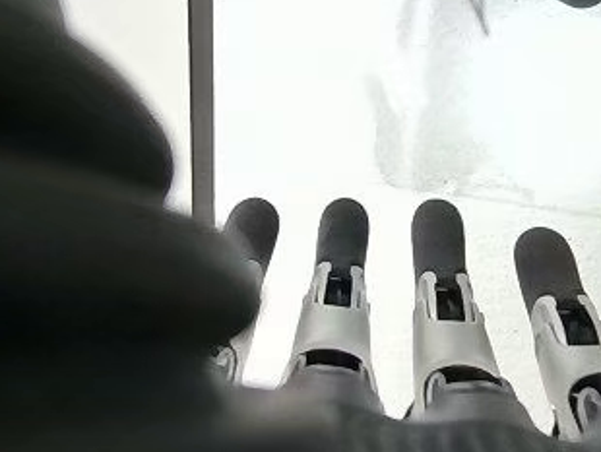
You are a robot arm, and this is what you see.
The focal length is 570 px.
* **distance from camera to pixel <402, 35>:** 58.9 cm
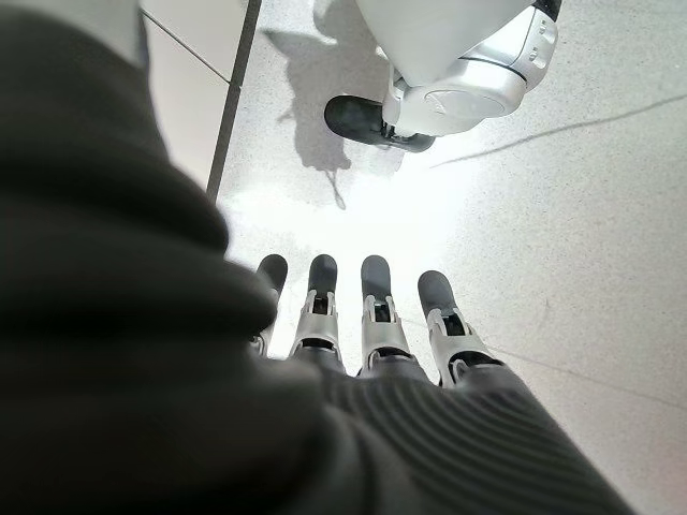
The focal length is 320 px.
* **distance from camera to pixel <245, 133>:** 53.1 cm
